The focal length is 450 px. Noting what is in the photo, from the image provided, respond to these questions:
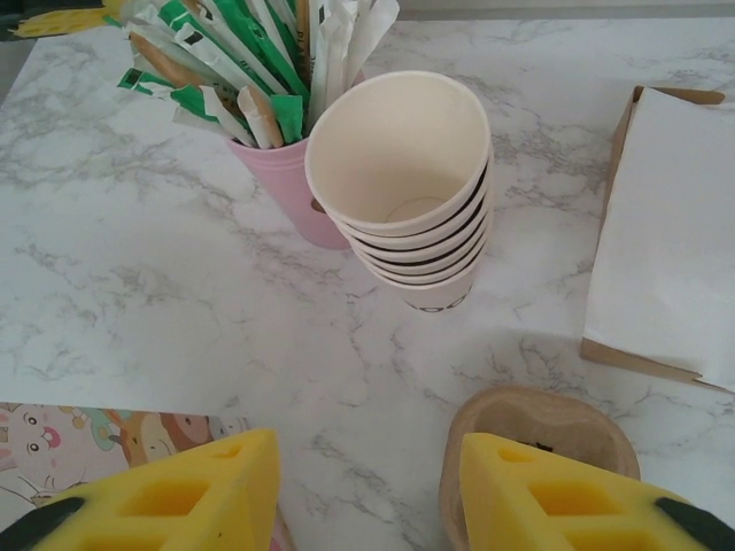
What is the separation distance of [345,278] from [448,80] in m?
0.219

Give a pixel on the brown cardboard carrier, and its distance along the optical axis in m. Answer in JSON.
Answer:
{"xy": [539, 428], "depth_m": 0.276}

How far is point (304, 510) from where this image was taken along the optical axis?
1.148 feet

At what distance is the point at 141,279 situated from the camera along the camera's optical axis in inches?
17.96

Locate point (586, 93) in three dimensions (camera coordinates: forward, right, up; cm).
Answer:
(41.4, 20.1, 17.1)

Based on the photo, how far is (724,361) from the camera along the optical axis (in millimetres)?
283

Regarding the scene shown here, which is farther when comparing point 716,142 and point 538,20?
point 538,20

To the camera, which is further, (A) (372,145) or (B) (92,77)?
(B) (92,77)

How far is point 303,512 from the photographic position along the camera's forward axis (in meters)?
0.349

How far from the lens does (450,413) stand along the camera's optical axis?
349 mm

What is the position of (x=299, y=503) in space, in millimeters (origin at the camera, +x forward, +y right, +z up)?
(352, -54, -176)

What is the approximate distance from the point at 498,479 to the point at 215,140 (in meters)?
0.500

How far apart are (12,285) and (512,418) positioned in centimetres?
53.1

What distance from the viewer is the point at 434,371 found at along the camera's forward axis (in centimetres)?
36.3

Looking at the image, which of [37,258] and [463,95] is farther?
[37,258]

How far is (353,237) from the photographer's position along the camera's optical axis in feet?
0.763

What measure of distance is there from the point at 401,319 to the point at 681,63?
34.1 cm

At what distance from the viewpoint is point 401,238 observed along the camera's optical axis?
0.213m
